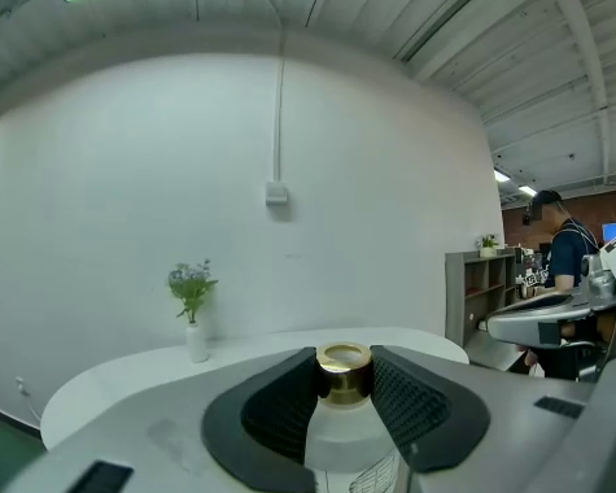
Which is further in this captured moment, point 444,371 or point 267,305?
point 267,305

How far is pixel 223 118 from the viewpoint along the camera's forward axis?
0.76m

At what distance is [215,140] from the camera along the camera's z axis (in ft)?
2.45

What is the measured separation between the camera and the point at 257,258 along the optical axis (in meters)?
0.76

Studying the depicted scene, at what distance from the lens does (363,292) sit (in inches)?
33.40

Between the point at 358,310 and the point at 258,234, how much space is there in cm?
54.4

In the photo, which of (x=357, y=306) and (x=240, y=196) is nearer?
(x=240, y=196)

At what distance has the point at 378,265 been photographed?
87.3 cm

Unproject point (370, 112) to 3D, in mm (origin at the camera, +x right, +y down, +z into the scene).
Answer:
(321, -746, 924)

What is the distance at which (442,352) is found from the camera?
1.451ft

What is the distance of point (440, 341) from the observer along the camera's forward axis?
0.51 metres

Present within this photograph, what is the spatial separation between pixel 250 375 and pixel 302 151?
89.2 cm

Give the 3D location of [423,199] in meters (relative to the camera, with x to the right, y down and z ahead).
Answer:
(0.639, -0.273, 0.965)

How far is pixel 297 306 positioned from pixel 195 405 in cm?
75.6

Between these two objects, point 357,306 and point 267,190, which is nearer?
point 267,190

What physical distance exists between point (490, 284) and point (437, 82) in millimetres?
1676

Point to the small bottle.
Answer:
(346, 446)

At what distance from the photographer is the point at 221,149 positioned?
2.457 feet
